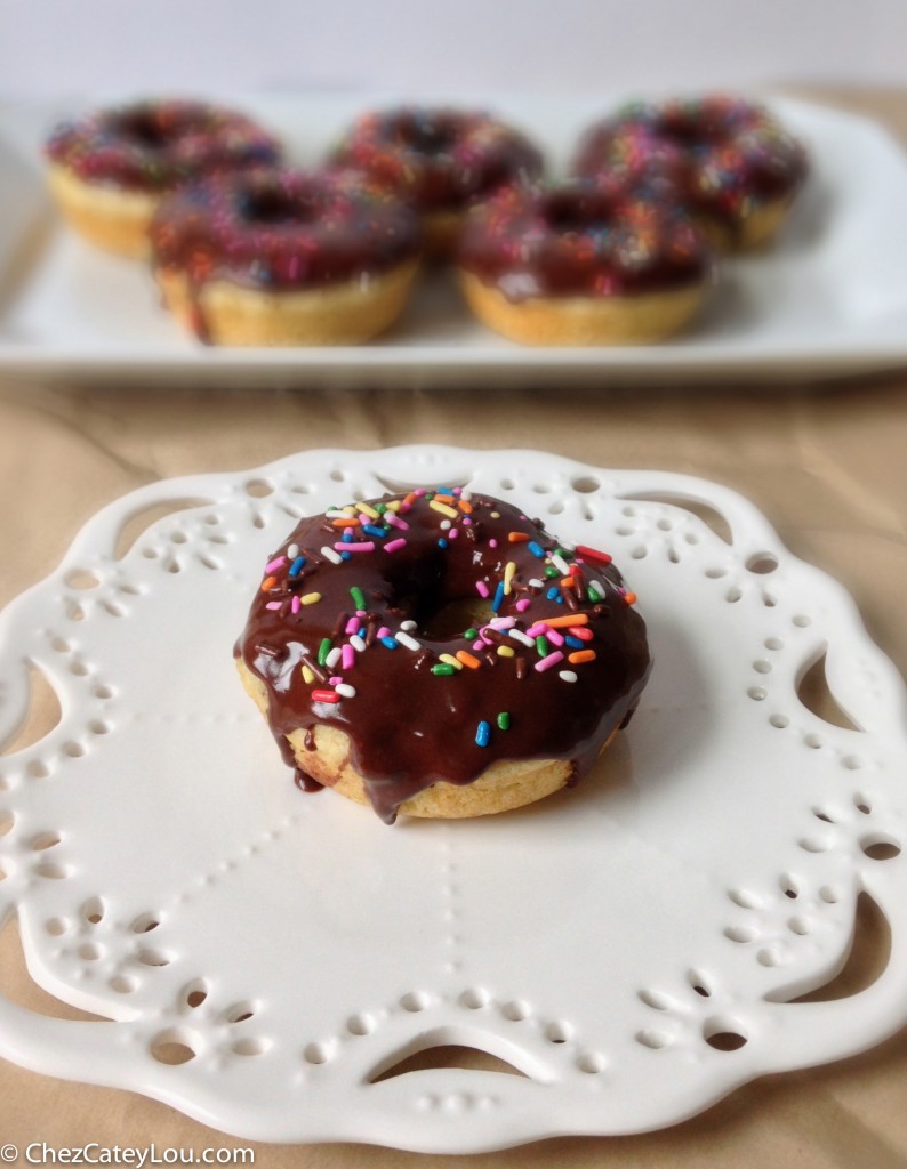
Ignore everything else; how wide is the chocolate glazed doughnut near (428, 670) in cm?
Answer:
About 7.9 centimetres
